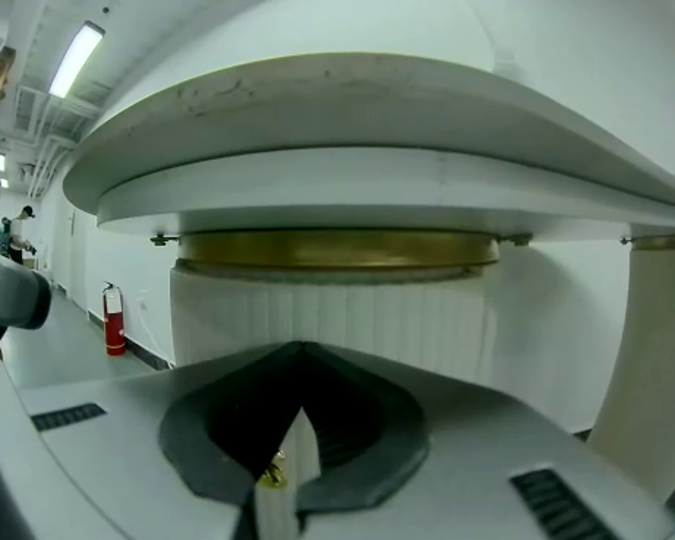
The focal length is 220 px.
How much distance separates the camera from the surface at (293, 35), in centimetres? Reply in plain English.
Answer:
Approximately 66.5 cm.
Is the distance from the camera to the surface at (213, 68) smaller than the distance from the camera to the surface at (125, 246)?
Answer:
Yes
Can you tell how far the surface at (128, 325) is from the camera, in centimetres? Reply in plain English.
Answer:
Maybe 108.0 cm.
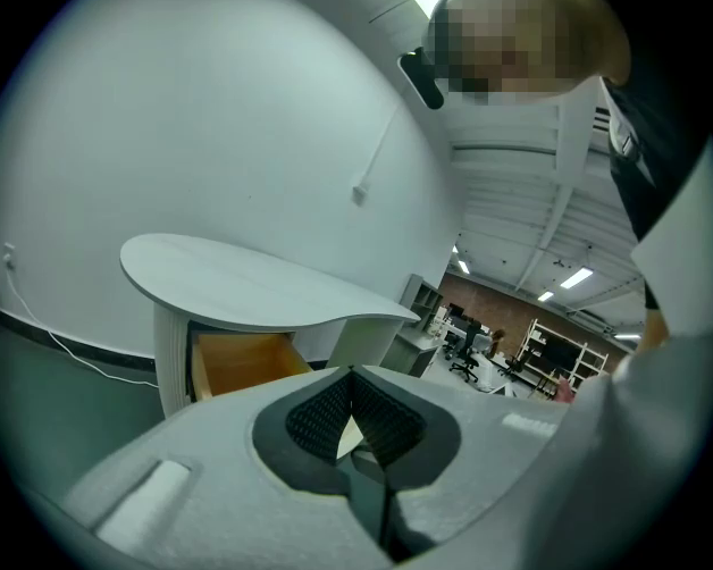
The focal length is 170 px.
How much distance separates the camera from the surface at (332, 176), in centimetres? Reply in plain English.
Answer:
Approximately 84.7 cm.
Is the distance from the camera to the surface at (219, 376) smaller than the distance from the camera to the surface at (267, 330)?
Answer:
No
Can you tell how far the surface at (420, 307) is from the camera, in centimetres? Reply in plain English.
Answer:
Maybe 193.7 cm.
